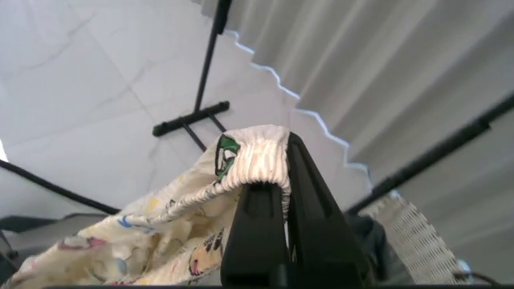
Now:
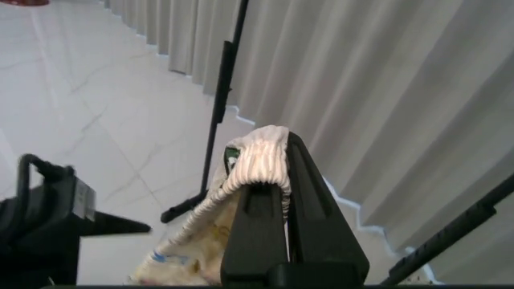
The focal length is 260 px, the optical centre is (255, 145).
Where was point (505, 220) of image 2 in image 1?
[483, 163]
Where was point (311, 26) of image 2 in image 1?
out of view
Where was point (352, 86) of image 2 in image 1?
[363, 15]
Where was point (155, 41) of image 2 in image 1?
out of view
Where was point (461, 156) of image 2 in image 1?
[459, 99]
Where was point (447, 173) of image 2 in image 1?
[441, 116]
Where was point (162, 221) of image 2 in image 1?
[154, 134]
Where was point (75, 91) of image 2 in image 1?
out of view
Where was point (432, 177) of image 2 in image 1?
[425, 118]
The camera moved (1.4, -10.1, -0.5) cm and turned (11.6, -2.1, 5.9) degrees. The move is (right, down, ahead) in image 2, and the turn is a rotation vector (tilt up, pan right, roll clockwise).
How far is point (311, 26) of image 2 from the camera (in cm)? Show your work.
Match in image 1: out of view, so can't triangulate
Depth ≈ 123.8 cm
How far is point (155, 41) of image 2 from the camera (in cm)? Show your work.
Match in image 1: out of view, so can't triangulate
Depth ≈ 222.6 cm
